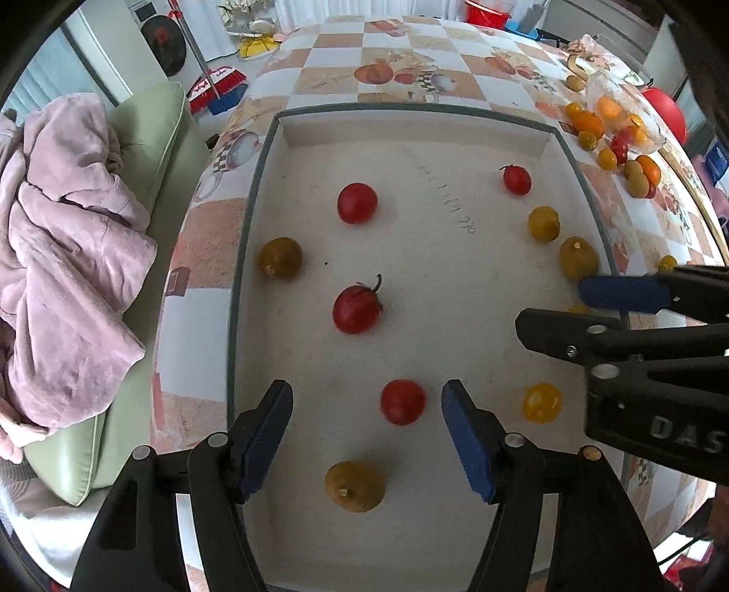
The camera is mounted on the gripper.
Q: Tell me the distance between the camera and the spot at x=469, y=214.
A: 6.3 inches
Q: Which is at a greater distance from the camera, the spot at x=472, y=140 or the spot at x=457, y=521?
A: The spot at x=472, y=140
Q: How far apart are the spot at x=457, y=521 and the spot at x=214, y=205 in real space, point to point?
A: 10.0 inches
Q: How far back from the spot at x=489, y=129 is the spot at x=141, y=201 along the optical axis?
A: 9.1 inches
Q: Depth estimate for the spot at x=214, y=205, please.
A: 6.7 inches
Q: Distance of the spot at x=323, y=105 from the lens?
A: 6.0 inches
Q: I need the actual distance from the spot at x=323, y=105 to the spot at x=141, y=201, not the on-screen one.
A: 19.3 inches
